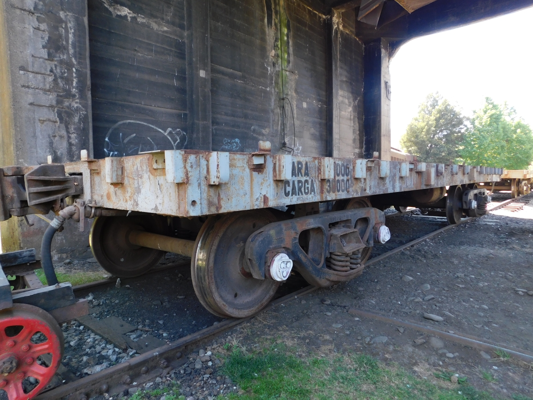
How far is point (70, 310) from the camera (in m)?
1.907
